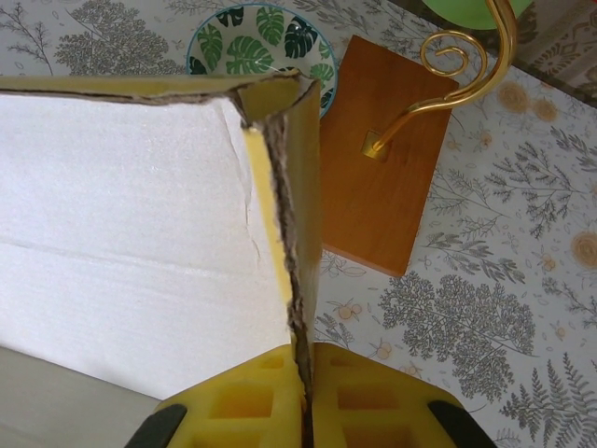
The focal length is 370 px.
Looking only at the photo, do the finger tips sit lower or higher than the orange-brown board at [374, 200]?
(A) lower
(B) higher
A
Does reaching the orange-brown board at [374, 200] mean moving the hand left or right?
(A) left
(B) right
B
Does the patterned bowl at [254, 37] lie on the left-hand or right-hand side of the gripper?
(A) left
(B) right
A
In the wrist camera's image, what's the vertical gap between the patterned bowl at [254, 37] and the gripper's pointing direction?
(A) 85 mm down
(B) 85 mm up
B
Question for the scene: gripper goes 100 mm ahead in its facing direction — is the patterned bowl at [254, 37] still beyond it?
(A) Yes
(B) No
A
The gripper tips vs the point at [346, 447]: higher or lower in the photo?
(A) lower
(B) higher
B
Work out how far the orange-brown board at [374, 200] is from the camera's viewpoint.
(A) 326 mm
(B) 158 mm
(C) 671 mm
A
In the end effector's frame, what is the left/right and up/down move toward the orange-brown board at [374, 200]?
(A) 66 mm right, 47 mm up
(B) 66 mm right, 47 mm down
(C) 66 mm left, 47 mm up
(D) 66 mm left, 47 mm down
B
